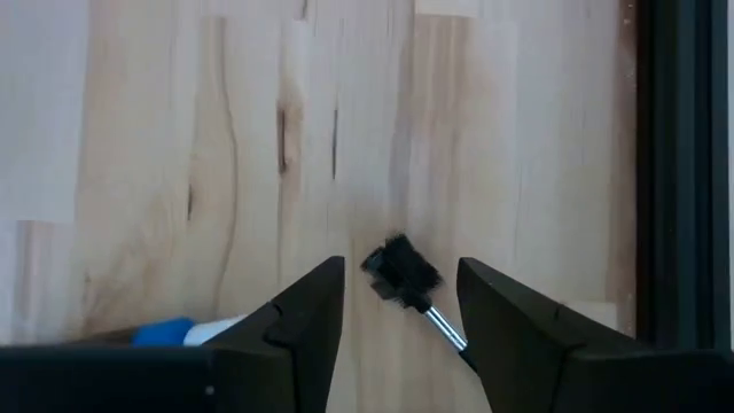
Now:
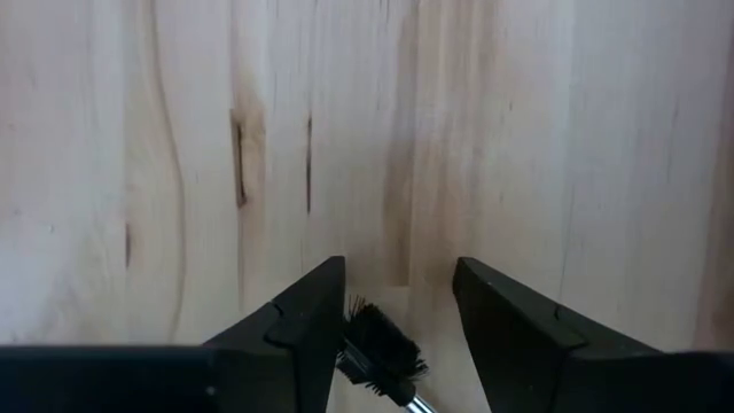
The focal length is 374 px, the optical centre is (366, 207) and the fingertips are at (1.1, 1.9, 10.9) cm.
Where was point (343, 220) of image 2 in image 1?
[359, 185]
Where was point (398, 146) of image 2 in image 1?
[400, 131]
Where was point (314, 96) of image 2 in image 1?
[340, 95]
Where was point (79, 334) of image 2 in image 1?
[144, 275]
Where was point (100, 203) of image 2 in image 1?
[169, 169]
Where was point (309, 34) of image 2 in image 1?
[336, 53]
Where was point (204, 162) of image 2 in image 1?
[255, 140]
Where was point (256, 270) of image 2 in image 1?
[292, 221]
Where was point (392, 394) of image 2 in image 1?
[416, 304]
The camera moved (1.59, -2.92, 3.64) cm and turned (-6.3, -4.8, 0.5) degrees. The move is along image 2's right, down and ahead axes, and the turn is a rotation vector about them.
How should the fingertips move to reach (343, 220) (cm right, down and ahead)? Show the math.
Match in image 1: (359, 185)
Lens distortion: small
Corrected for the turn = (359, 185) rotated by (6.3, 4.8, -0.5) degrees = (390, 143)
Parallax in y = 143 − 220 = -77 px
Pixels from centre = 143 − 207 = -64 px
Depth = (focal length × move down − pixels from centre × move ahead) / parallax = (374 × (-2.92) − (-64) × 3.64) / (-77) = (-1092.08 − (-232.96)) / (-77) = -859.12 / (-77) = 11.2 cm
Right of the camera = (x − centre x) × depth / focal length = (343 − 366) × 11.2 / 374 = -0.7 cm
Down from the camera = (y − centre y) × depth / focal length = (220 − 207) × 11.2 / 374 = 0.4 cm
From the fingertips = (right, down, depth) − fingertips = (-0.7, 0.4, 11.2) − (1.1, 1.9, 10.9) = (-1.8, -1.5, 0.3) cm
Between the fingers? maybe
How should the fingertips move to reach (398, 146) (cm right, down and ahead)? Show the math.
Match in image 1: (400, 131)
Lens distortion: small
Corrected for the turn = (400, 131) rotated by (6.3, 4.8, -0.5) degrees = (433, 85)
Parallax in y = 85 − 146 = -61 px
Pixels from centre = 85 − 207 = -122 px
Depth = (focal length × move down − pixels from centre × move ahead) / parallax = (374 × (-2.92) − (-122) × 3.64) / (-61) = (-1092.08 − (-444.08)) / (-61) = -648 / (-61) = 10.6 cm
Right of the camera = (x − centre x) × depth / focal length = (398 − 366) × 10.6 / 374 = 0.9 cm
Down from the camera = (y − centre y) × depth / focal length = (146 − 207) × 10.6 / 374 = -1.7 cm
From the fingertips = (right, down, depth) − fingertips = (0.9, -1.7, 10.6) − (1.1, 1.9, 10.9) = (-0.2, -3.6, -0.3) cm
Between the fingers? no
